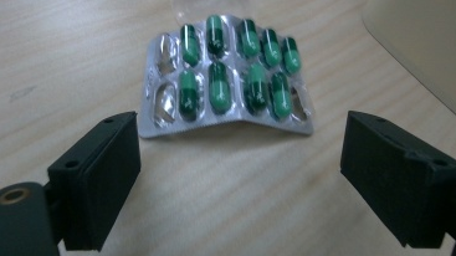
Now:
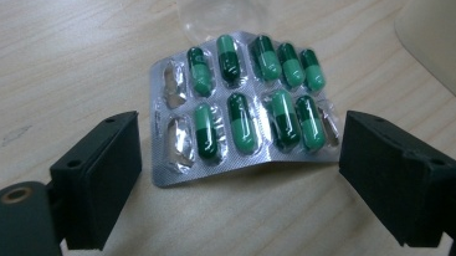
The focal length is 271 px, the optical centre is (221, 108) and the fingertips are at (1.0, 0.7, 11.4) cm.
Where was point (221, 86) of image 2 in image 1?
[206, 58]
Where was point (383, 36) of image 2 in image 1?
[351, 23]
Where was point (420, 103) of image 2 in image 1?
[380, 79]
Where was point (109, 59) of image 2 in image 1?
[108, 34]
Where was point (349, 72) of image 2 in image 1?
[320, 52]
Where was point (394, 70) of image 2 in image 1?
[359, 50]
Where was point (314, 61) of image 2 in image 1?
[294, 47]
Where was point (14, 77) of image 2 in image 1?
[22, 46]
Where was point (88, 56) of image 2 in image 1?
[89, 31]
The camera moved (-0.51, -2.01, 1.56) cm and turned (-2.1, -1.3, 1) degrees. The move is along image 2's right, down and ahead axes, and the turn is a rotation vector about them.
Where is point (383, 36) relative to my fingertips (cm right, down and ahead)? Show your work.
Match in image 1: (351, 23)
Lens distortion: small
With the camera's turn undone = (351, 23) rotated by (2.1, 1.3, -1) degrees = (359, 9)
Shift in y = 9 − 36 = -27 px
Pixels from centre = 9 − 108 = -99 px
Depth = (focal length × move down − pixels from centre × move ahead) ÷ shift = (271 × (-2.01) − (-99) × 1.56) ÷ (-27) = (-544.71 − (-154.44)) ÷ (-27) = -390.27 ÷ (-27) = 14.5 cm
Right of the camera = (x − centre x) × depth ÷ focal length = (383 − 221) × 14.5 ÷ 271 = 8.7 cm
Down from the camera = (y − centre y) × depth ÷ focal length = (36 − 108) × 14.5 ÷ 271 = -3.9 cm
From the fingertips = (right, down, depth) − fingertips = (8.7, -3.9, 14.5) − (1.0, 0.7, 11.4) = (7.7, -4.6, 3.1) cm
Between the fingers? no
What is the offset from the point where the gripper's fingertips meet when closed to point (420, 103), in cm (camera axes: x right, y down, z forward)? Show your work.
Match in image 1: (380, 79)
Lens distortion: small
With the camera's turn undone = (380, 79) rotated by (2.1, 1.3, -1) degrees = (389, 66)
Shift in y = 66 − 103 = -37 px
Pixels from centre = 66 − 108 = -42 px
Depth = (focal length × move down − pixels from centre × move ahead) ÷ shift = (271 × (-2.01) − (-42) × 1.56) ÷ (-37) = (-544.71 − (-65.52)) ÷ (-37) = -479.19 ÷ (-37) = 13.0 cm
Right of the camera ≈ 9.7 cm
Down from the camera ≈ -0.2 cm
From the fingertips = (right, down, depth) − fingertips = (9.7, -0.2, 13.0) − (1.0, 0.7, 11.4) = (8.7, -0.9, 1.6) cm
Between the fingers? no
